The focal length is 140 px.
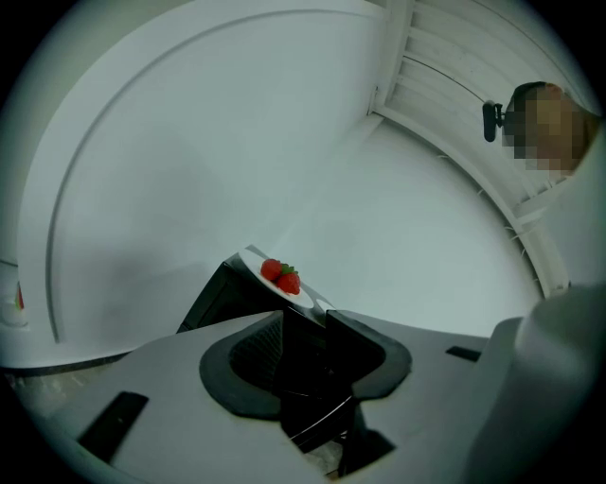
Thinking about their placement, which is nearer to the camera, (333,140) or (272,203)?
(272,203)

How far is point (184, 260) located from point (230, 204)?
0.973 feet

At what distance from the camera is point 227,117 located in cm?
33.4

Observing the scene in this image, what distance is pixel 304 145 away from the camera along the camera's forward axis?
0.737 m

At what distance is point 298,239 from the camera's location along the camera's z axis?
3.069 ft

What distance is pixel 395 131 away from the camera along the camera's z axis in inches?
45.93

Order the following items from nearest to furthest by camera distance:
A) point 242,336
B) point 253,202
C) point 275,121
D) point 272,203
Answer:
point 242,336 → point 275,121 → point 253,202 → point 272,203

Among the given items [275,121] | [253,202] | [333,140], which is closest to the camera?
[275,121]

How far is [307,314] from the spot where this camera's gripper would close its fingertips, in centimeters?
10.9

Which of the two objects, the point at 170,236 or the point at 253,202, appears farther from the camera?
the point at 253,202

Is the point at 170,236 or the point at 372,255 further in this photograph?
the point at 372,255

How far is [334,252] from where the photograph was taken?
0.909m

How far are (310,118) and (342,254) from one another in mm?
830

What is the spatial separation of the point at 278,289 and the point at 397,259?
0.956 meters

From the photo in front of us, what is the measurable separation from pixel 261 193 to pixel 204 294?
24.68 inches

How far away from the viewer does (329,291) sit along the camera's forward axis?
858 millimetres

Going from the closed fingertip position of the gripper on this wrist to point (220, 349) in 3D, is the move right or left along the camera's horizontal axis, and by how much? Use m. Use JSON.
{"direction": "left", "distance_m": 0.049}

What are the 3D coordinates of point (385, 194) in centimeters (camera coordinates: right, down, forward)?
(63.1, -36.6, 98.7)

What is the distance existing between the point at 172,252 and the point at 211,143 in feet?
1.318

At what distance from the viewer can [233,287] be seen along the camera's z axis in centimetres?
15.8

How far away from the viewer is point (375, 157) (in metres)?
1.078

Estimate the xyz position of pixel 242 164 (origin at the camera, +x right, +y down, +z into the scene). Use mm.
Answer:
(-239, -305, 495)

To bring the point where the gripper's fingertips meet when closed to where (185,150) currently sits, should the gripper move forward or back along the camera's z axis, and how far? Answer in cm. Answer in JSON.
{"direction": "forward", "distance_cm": 18.6}

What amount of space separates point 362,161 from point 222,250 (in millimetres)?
1227

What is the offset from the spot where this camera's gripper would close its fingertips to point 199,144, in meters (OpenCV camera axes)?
(-0.319, -0.344, 0.210)

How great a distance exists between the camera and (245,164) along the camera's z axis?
50.8cm

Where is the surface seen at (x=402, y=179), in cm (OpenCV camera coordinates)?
(83.8, -53.1, 101.5)
